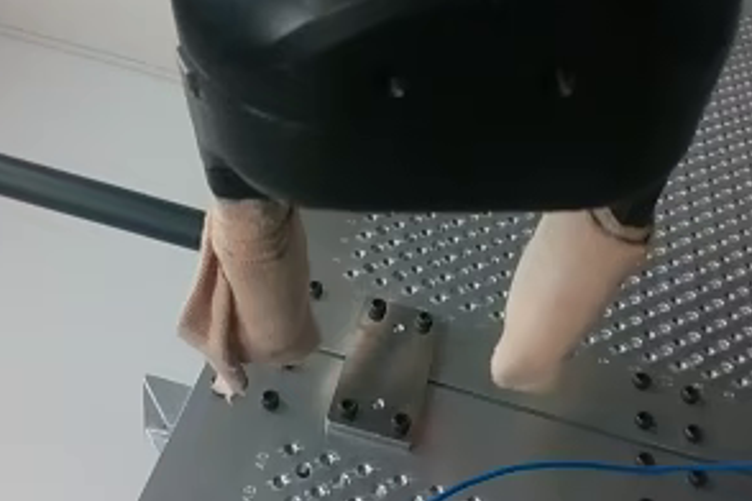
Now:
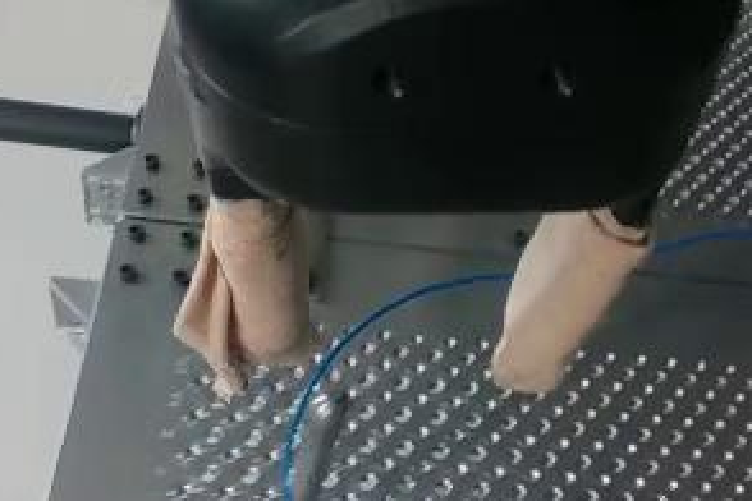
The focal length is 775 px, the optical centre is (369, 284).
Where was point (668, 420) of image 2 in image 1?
out of view
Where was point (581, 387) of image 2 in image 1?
out of view
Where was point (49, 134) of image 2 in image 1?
[181, 235]
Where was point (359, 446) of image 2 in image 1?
out of view
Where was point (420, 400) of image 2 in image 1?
out of view
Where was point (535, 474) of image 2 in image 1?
out of view
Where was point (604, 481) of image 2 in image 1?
out of view
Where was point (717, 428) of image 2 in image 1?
out of view
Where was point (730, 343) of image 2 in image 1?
out of view
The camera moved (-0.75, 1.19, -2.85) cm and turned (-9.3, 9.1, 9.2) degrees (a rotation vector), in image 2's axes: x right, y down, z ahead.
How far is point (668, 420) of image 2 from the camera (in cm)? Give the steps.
Match in image 1: out of view, so can't triangulate
Estimated depth: about 45.6 cm
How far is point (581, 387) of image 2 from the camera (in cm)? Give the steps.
Match in image 1: out of view, so can't triangulate
Estimated depth: about 45.9 cm
